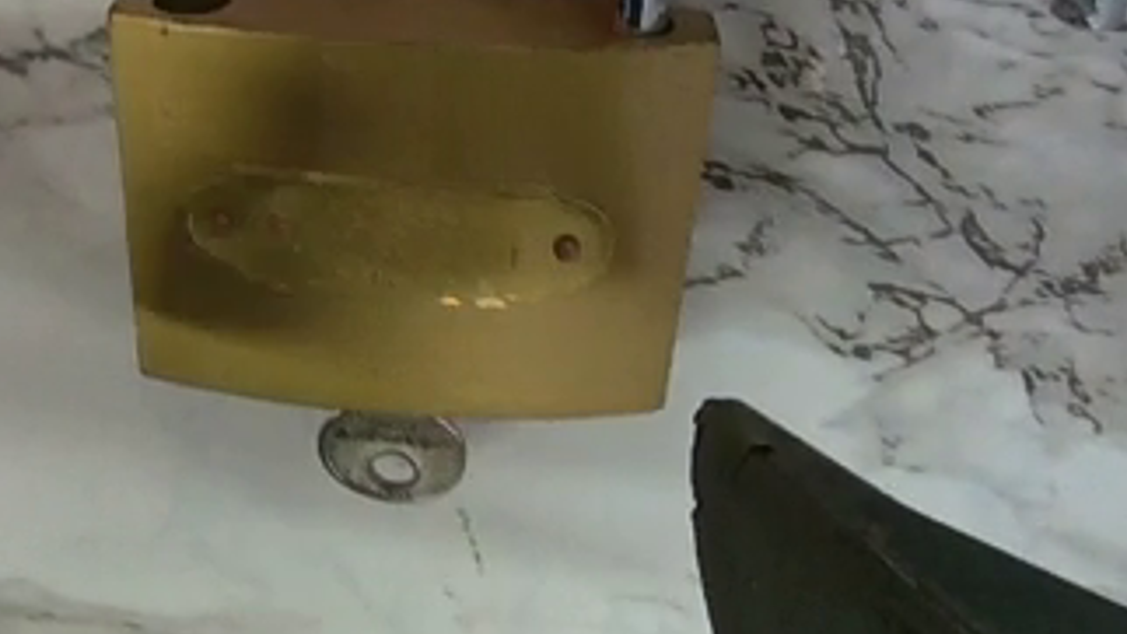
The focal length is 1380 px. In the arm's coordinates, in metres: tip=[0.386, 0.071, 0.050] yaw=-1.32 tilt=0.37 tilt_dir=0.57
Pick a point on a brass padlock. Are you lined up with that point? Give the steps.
Brass padlock: pixel (414, 197)
Going straight down, the gripper lands at: (356, 328)
Offset right in the picture ≈ 0.008 m
Offset up in the picture ≈ 0.018 m
Picture right, in the arm's axes = (cos(yaw), sin(yaw)) = (cos(-1.32), sin(-1.32)) = (0.248, -0.969)
Picture up, in the arm's axes = (-sin(yaw), cos(yaw)) = (0.969, 0.248)
Move = offset right · picture right + offset up · picture up = 0.008 · (0.248, -0.969) + 0.018 · (0.969, 0.248) = (0.019, -0.003) m
Target = tip + move = (0.386, 0.071) + (0.019, -0.003) = (0.405, 0.068) m
Distance to move = √(0.019² + (-0.003)²) = 0.019 m
Lined up (within 0.02 m)? 0.019 < 0.02, so yes
